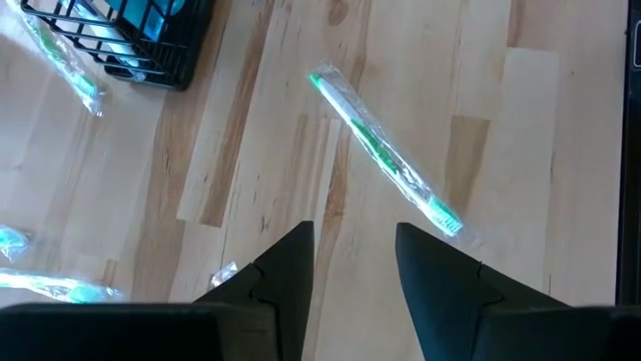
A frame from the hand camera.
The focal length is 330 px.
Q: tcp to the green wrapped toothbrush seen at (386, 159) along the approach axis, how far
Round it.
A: 17 cm
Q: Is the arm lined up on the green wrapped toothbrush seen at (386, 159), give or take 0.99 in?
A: No
